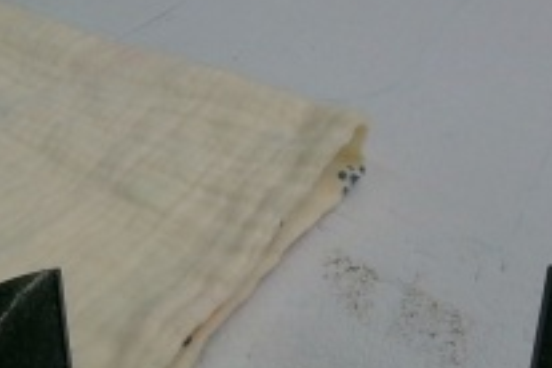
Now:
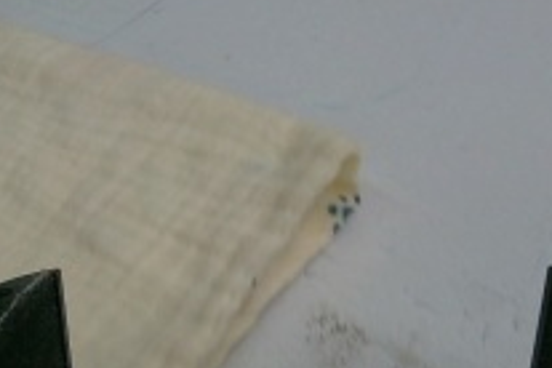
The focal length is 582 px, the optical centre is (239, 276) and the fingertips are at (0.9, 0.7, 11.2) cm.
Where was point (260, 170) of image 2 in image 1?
[279, 139]
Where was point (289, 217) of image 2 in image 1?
[311, 171]
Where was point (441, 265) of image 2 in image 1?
[436, 222]
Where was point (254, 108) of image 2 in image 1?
[271, 90]
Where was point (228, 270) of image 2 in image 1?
[257, 213]
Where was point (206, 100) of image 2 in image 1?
[228, 82]
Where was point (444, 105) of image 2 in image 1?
[429, 101]
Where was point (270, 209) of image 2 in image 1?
[292, 166]
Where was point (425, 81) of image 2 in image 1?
[412, 82]
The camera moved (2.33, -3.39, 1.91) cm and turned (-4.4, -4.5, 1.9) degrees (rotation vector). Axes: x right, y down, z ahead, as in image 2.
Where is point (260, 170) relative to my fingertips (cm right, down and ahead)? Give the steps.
In image 1: (279, 139)
Lens distortion: small
With the camera's turn undone = (279, 139) rotated by (4.4, 4.5, -1.9) degrees = (321, 87)
Parallax in y = 87 - 170 = -83 px
Pixels from centre = 87 - 276 = -189 px
Depth = (focal length * move down - pixels from centre * move ahead) / parallax = (582 * (-3.39) - (-189) * 1.91) / (-83) = (-1972.98 - (-360.99)) / (-83) = -1611.99 / (-83) = 19.4 cm
Right of the camera = (x - centre x) * depth / focal length = (260 - 239) * 19.4 / 582 = 0.7 cm
Down from the camera = (y - centre y) * depth / focal length = (170 - 276) * 19.4 / 582 = -3.5 cm
From the fingertips = (right, down, depth) - fingertips = (0.7, -3.5, 19.4) - (0.9, 0.7, 11.2) = (-0.2, -4.2, 8.2) cm
Between the fingers? no
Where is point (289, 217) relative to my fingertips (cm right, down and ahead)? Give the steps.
In image 1: (311, 171)
Lens distortion: small
With the camera's turn undone = (311, 171) rotated by (4.4, 4.5, -1.9) degrees = (355, 119)
Parallax in y = 119 - 217 = -98 px
Pixels from centre = 119 - 276 = -157 px
Depth = (focal length * move down - pixels from centre * move ahead) / parallax = (582 * (-3.39) - (-157) * 1.91) / (-98) = (-1972.98 - (-299.87)) / (-98) = -1673.11 / (-98) = 17.1 cm
Right of the camera = (x - centre x) * depth / focal length = (289 - 239) * 17.1 / 582 = 1.5 cm
Down from the camera = (y - centre y) * depth / focal length = (217 - 276) * 17.1 / 582 = -1.7 cm
From the fingertips = (right, down, depth) - fingertips = (1.5, -1.7, 17.1) - (0.9, 0.7, 11.2) = (0.6, -2.4, 5.9) cm
Between the fingers? no
